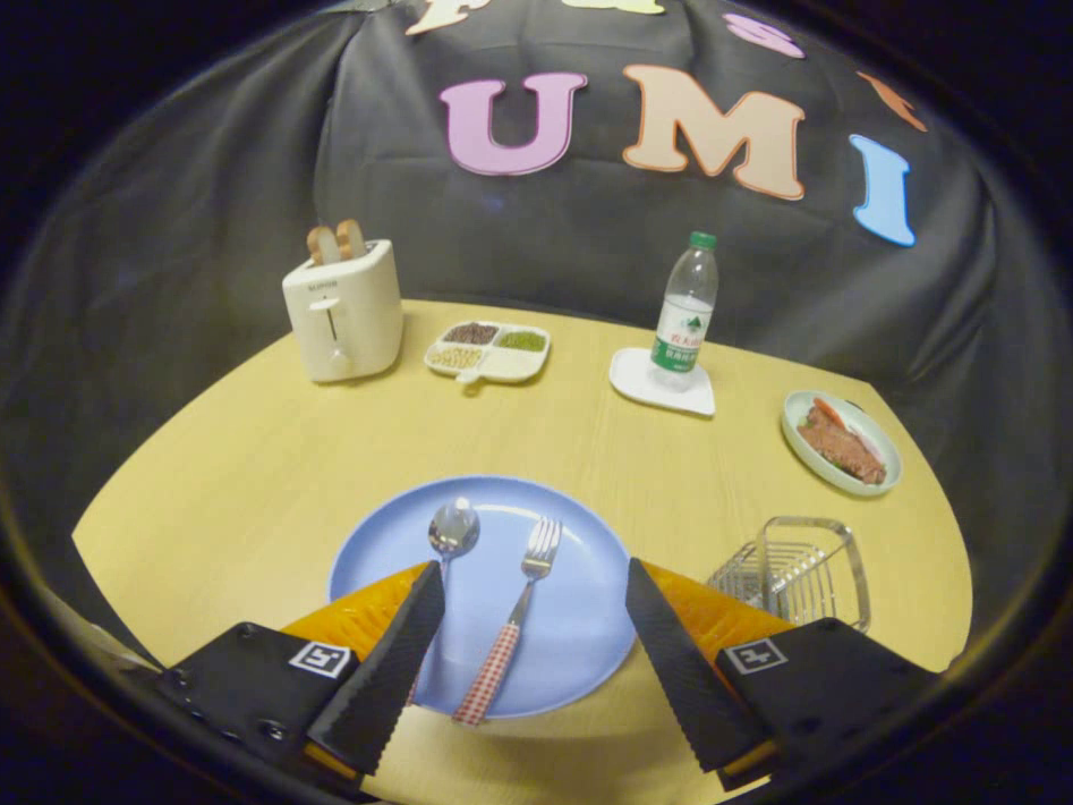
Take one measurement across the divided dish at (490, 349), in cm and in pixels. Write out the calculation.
Physical size ≈ 16.6 cm
Opposite edges: (426, 350), (549, 353)
Size in pixels = √((549 - 426)² + (353 - 350)²) = 123 px
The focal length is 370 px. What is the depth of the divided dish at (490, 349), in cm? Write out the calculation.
Distance from the camera = focal length × physical size / size in pixels = 370 × 16.6 / 123 = 49.9 cm
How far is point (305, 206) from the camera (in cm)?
55.6
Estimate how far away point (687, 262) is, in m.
0.367
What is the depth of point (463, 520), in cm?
27.4
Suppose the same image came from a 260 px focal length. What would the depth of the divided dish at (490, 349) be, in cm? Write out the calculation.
Distance from the camera = focal length × physical size / size in pixels = 260 × 16.6 / 123 = 35.1 cm
